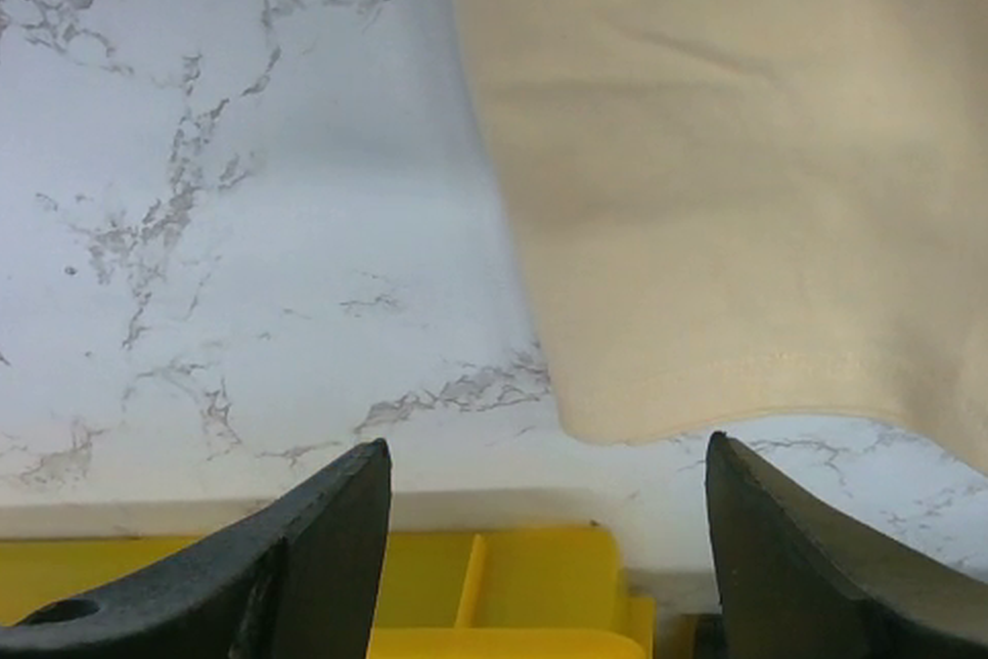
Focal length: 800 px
Report the distance the beige cloth at (839, 125) lies ahead of the fingertips along the gripper's heading. (Unit: centimeters)
7.9 centimetres ahead.
gripper has to go right for the beige cloth at (839, 125)? Answer yes or no.
yes
Sideways, where's the yellow plastic crate at (516, 602) compared to the fingertips? (Unit: centimeters)
Something like 1.1 centimetres left.
